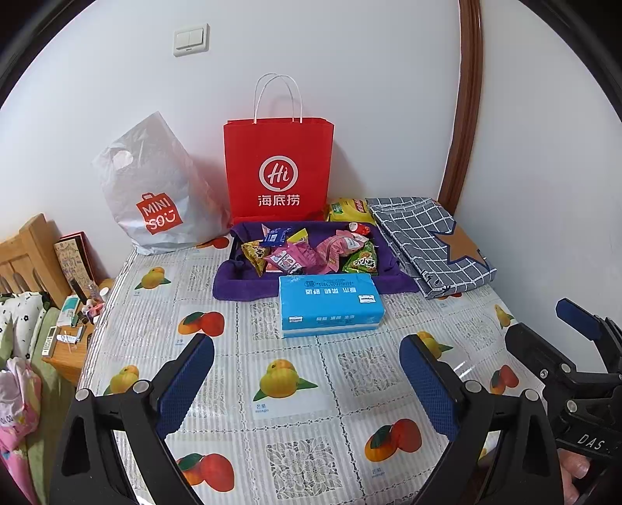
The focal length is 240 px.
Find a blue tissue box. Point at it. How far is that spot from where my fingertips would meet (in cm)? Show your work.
Where the fingertips would meet: at (306, 332), depth ≈ 13.1 cm
Blue tissue box: at (335, 302), depth ≈ 34.4 cm
Forward = object depth - fingertip depth = 34.4 - 13.1 = 21.3 cm
Right of the fingertips ≈ 4.2 cm
Down from the fingertips ≈ 1.2 cm
Straight-line distance = √(forward² + right² + down²) = √(21.3² + 4.2² + 1.2²) = 21.7 cm
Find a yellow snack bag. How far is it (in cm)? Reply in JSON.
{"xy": [346, 209], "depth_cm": 61.0}
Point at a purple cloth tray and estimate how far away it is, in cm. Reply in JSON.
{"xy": [236, 281], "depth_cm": 39.4}
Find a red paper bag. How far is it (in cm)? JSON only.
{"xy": [277, 160], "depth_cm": 46.6}
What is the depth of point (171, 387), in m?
0.067
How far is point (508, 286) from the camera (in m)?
0.515
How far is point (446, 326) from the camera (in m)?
0.384
